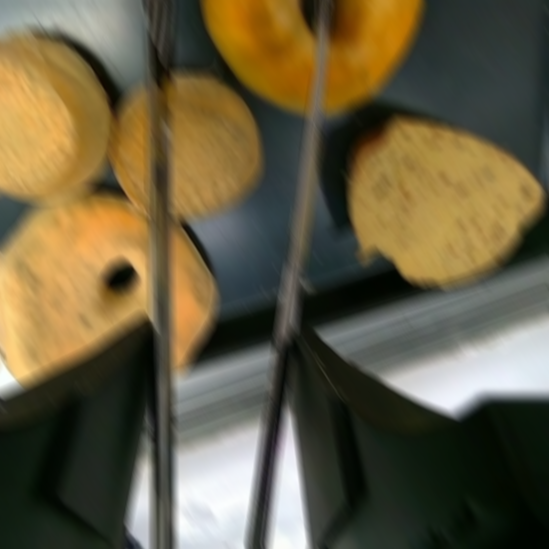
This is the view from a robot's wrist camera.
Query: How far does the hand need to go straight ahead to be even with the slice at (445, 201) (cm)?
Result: 9.9
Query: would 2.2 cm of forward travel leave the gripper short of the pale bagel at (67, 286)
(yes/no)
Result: yes
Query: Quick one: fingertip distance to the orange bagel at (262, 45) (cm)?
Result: 11.0
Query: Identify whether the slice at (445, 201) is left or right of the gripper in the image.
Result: right
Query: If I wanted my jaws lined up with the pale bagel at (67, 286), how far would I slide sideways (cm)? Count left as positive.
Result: 7.5
